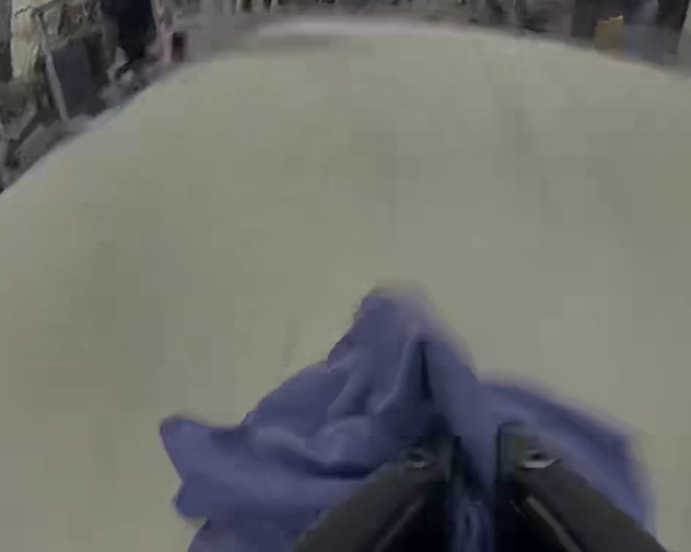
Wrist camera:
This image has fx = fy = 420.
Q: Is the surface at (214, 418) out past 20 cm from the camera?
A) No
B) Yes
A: B
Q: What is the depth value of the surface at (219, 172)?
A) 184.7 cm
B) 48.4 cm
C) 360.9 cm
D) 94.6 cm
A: B
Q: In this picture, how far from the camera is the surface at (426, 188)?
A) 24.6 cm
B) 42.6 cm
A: B
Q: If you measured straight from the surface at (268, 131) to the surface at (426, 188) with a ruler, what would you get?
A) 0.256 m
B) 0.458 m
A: A
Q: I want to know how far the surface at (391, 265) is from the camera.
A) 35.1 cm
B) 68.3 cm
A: A
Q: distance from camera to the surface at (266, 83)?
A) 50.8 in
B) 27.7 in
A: B
